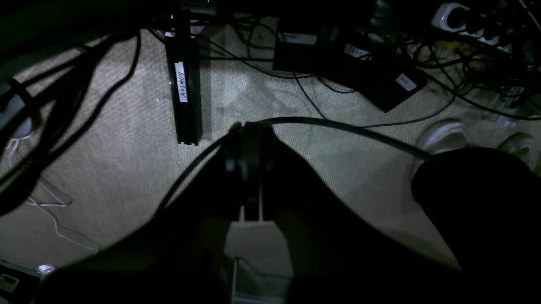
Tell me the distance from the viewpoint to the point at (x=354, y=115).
36.3 cm

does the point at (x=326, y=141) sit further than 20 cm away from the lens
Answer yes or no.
yes

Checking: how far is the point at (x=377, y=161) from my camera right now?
41.6 cm

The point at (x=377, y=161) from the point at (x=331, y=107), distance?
14.2 cm

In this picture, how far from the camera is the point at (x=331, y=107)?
35.7 cm

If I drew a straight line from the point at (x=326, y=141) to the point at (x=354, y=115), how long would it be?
6.2 cm

